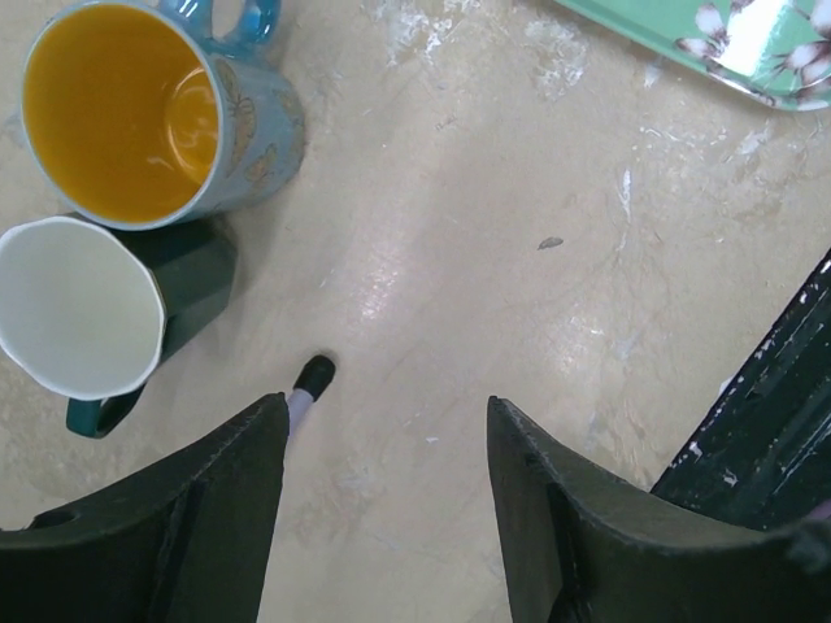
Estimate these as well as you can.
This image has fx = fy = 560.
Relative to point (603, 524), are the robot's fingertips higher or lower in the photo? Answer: In the photo, the robot's fingertips appear higher than point (603, 524).
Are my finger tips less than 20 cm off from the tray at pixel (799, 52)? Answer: No
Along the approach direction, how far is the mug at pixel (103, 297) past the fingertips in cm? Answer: The forward offset of the mug at pixel (103, 297) from the gripper's fingertips along the gripper's axis is 8.9 cm.
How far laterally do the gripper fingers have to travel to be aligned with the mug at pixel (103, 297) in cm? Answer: To line the gripper up with the mug at pixel (103, 297), it needs to move 13.0 cm left.
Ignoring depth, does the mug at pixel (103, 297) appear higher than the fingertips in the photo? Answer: Yes.
